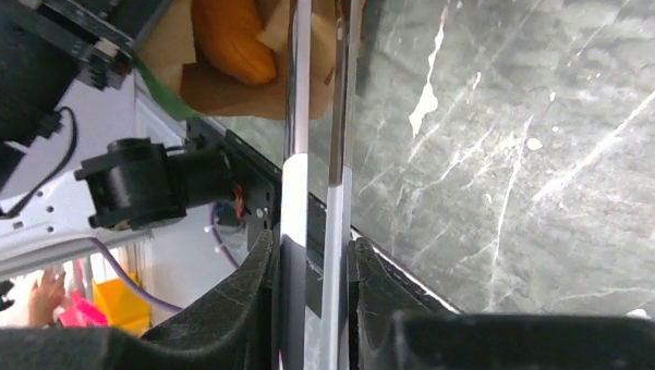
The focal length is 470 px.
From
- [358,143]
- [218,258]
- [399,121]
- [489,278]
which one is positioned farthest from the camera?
[218,258]

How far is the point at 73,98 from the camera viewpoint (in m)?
0.715

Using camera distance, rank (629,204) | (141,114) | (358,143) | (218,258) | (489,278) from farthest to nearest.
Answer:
(141,114) > (218,258) > (358,143) > (489,278) > (629,204)

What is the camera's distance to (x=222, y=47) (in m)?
0.348

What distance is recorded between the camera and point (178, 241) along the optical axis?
0.740m

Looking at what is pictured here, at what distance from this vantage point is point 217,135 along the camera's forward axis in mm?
557

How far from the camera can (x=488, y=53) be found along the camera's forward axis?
0.914 feet

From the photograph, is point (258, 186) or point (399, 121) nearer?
point (399, 121)

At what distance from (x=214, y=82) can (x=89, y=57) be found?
10.5 cm

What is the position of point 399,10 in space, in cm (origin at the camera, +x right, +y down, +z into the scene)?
(5.0, -12.0, 32.3)

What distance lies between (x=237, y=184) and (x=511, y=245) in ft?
1.068

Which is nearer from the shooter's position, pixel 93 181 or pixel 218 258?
pixel 93 181

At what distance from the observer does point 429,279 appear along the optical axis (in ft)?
1.161

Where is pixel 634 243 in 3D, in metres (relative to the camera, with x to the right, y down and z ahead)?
(0.158, 0.030, 0.237)

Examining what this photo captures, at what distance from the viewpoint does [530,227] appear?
0.921ft

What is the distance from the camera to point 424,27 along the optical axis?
31.0cm

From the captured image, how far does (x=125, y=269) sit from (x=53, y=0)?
870mm

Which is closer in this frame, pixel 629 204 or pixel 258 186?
pixel 629 204

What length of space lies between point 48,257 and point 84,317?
558mm

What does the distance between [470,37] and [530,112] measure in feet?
0.196

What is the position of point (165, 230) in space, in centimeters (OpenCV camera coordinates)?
(-26.5, 7.4, 77.9)

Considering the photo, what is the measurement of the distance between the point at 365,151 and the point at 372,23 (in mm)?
98

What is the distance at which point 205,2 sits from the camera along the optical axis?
0.352 m
